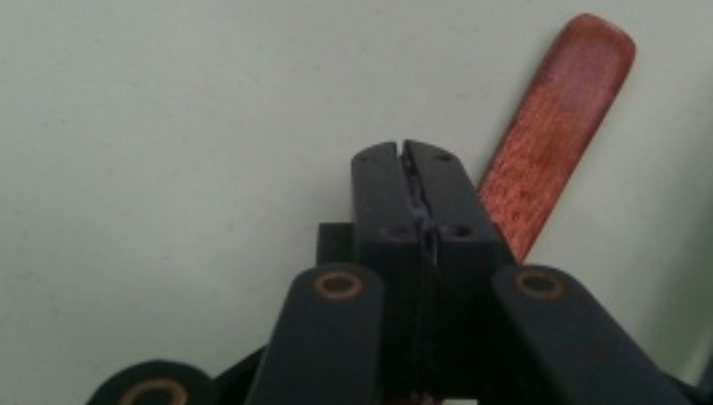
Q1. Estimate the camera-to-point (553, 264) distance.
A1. Roughly 0.114 m

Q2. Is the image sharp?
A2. No, it's a bit soft and grainy

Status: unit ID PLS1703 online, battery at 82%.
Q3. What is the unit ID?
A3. PLS1703

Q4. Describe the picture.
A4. A black robotic gripper with its jaws nearly closed is over a pale surface, with a reddish-brown wooden object partly hidden behind it.

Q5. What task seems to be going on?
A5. Possibly picking up a wooden utensil

